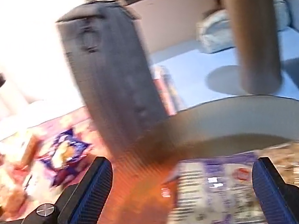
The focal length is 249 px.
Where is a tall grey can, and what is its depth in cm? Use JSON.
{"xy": [113, 77], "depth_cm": 24.4}
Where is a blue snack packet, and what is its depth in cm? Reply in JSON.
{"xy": [66, 153], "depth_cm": 32.9}
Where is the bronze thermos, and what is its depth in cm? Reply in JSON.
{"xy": [251, 24], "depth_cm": 29.3}
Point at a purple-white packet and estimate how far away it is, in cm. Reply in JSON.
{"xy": [217, 198], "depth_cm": 20.7}
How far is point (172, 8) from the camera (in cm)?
52.1
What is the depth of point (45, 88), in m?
0.57
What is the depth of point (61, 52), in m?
0.53
